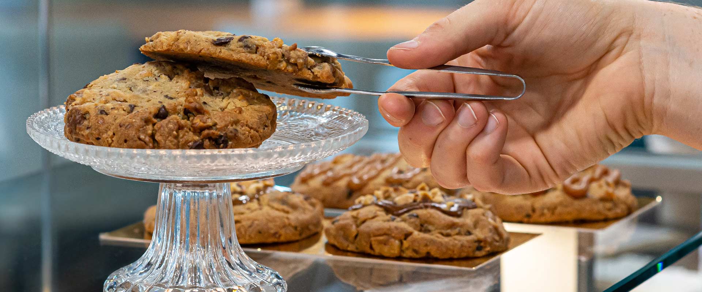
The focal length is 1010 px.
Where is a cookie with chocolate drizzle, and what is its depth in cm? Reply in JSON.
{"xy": [418, 225], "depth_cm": 57.2}
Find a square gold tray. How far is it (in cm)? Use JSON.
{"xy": [321, 249], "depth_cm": 57.7}
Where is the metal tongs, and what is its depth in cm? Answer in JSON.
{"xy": [409, 92], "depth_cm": 46.4}
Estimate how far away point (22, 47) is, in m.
0.767
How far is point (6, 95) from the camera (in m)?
0.744
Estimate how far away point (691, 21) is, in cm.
50.4
